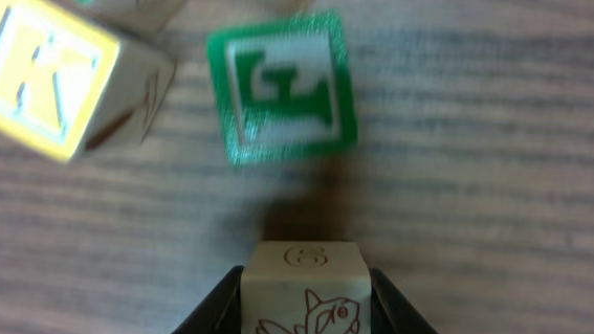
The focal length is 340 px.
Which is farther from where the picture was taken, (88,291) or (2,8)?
(88,291)

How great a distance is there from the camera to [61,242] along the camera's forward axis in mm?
113

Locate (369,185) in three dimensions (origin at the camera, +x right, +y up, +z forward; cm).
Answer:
(2.2, -0.6, 10.5)

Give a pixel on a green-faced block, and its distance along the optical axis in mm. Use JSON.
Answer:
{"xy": [282, 88], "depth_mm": 72}

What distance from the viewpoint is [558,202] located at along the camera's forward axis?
0.336ft

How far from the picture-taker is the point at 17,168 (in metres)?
0.110

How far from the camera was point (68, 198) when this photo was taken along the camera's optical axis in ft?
0.363

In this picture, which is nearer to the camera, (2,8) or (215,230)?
(2,8)

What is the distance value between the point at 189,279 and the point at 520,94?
0.388 ft

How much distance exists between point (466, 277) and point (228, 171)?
83 millimetres

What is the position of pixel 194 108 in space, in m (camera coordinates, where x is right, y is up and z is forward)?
(-0.031, 0.018, 0.104)

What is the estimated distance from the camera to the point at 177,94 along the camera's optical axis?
0.104 metres

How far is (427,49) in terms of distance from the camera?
9.8 cm

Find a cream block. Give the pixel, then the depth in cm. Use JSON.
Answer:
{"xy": [306, 276], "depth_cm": 7.7}

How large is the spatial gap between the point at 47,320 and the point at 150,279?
0.040 meters

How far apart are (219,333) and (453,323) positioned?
83mm

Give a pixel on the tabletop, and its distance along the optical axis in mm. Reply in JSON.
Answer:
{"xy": [497, 185], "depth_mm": 103}

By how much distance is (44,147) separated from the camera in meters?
0.077

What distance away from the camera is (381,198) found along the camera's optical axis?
0.345ft
